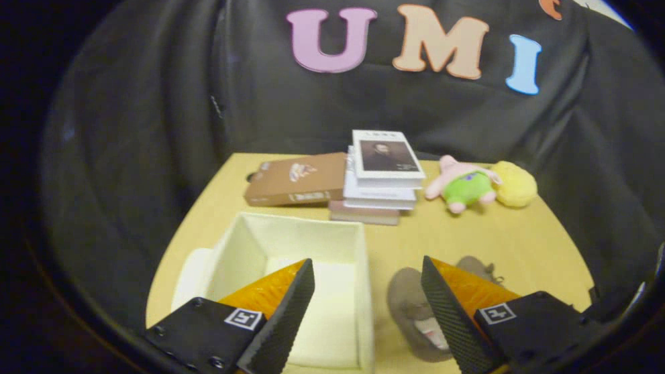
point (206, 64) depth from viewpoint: 65.5 centimeters.
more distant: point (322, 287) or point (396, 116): Point (396, 116).
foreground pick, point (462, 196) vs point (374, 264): Point (374, 264).
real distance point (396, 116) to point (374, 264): 63.8 centimeters.
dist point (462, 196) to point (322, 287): 41.0 centimeters.
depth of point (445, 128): 77.1 centimeters.
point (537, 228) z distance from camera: 42.1 centimeters.
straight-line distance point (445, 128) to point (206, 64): 104.9 centimeters.
